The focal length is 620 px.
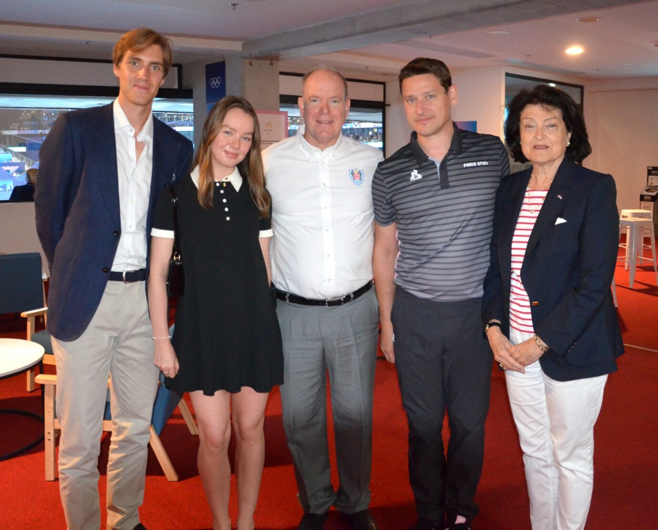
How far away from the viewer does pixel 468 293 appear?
250cm

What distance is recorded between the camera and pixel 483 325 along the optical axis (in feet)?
8.18

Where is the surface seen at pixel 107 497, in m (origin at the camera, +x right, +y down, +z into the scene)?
(-0.95, 1.00, 2.66)

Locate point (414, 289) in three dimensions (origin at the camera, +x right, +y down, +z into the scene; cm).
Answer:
(35, 10, 256)

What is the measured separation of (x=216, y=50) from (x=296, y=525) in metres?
7.51

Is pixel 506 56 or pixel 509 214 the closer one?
pixel 509 214

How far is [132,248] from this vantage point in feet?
8.02

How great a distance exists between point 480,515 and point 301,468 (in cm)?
92

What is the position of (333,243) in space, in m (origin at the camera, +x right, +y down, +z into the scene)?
(0.02, -0.09, 2.62)

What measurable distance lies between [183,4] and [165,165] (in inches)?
183

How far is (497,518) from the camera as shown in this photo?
2938 millimetres

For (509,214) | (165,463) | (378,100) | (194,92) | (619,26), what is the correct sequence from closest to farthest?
1. (509,214)
2. (165,463)
3. (619,26)
4. (194,92)
5. (378,100)

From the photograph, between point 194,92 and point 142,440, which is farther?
point 194,92

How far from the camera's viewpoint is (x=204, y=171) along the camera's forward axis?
92.0 inches

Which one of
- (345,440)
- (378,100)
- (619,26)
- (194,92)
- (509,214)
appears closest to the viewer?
(509,214)

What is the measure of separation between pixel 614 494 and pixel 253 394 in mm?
1985

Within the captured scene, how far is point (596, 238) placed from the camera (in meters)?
2.04

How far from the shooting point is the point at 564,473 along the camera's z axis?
221 cm

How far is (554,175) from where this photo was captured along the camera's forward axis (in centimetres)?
220

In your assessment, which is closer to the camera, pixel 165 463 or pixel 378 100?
pixel 165 463

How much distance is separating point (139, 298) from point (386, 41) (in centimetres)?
612

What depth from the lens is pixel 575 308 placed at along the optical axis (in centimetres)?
206

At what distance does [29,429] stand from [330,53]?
7.55 meters
